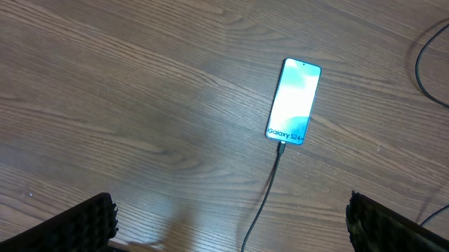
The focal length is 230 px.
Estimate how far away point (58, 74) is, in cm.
40.1
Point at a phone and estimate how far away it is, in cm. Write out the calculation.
Pixel: (299, 73)
Edges: (283, 141), (303, 62)
Span in the image = √((303 − 283)² + (141 − 62)²) = 81 px
Real span ≈ 15.4 cm
Distance from the camera = focal length × real span / span in the image = 230 × 15.4 / 81 = 43.7 cm
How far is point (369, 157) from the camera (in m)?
0.460
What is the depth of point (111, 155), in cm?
41.4
